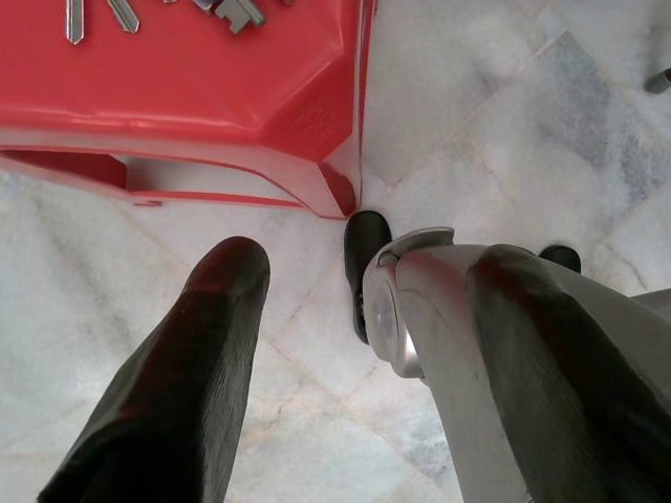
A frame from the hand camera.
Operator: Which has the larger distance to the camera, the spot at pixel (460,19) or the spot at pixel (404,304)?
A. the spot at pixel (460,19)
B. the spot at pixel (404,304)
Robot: A.
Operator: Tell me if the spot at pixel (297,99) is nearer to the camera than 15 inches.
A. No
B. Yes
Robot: B.
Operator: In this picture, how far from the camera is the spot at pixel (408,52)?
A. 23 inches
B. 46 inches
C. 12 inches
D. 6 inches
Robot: A.
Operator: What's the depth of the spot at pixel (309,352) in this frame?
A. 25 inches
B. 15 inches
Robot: A.
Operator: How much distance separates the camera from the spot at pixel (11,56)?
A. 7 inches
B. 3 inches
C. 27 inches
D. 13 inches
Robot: A.
